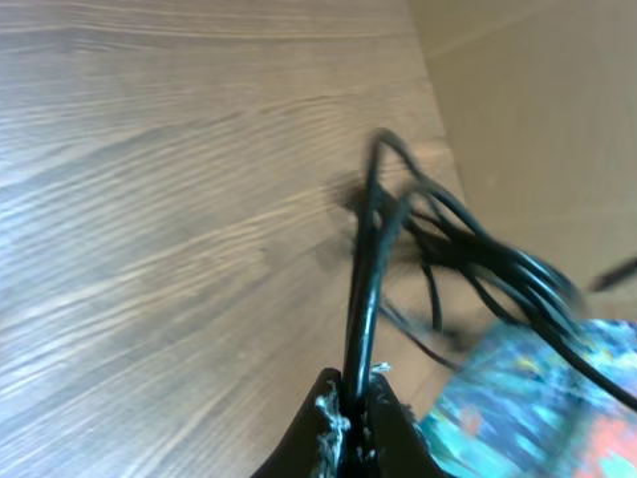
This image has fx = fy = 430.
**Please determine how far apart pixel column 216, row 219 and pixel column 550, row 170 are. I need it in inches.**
around 24.9 inches

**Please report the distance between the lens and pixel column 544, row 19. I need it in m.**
around 0.703 meters

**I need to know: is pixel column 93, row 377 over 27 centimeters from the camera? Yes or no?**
yes

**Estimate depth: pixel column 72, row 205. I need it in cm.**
around 40.3 centimeters

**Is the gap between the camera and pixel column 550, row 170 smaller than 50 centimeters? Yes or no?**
no

